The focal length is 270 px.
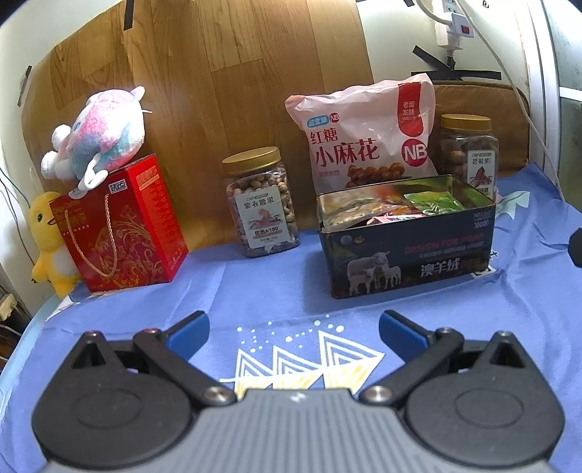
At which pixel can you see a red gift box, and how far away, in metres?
[120,226], 0.348 metres

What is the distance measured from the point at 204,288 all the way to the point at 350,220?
0.21m

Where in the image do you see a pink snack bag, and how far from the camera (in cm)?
(363,138), 35.8 cm

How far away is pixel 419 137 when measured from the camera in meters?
0.35

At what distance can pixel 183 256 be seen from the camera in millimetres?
458

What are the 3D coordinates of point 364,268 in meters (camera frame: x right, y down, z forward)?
(0.068, 0.019, 0.273)

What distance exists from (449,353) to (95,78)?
630mm

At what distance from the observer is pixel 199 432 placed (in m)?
0.05

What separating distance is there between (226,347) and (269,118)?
0.35 metres

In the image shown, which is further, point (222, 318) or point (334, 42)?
point (334, 42)

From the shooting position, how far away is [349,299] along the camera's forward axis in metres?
0.29

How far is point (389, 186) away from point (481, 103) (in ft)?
0.96

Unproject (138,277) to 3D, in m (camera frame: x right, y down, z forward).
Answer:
(-0.265, 0.045, 0.392)

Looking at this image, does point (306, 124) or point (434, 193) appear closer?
point (434, 193)

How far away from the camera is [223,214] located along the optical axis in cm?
47.8

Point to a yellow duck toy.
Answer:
(50,236)

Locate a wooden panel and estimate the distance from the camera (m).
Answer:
(218,90), 0.378 m

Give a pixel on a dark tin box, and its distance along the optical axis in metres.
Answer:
(410, 254), 0.261 metres

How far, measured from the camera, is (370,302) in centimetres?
28.0

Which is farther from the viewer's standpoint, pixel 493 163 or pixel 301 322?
pixel 493 163

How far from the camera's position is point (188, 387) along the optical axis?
6.1 centimetres

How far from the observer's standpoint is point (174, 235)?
1.414 feet

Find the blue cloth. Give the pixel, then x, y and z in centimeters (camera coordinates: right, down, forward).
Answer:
[254, 291], at (-5.3, 5.2, 33.2)
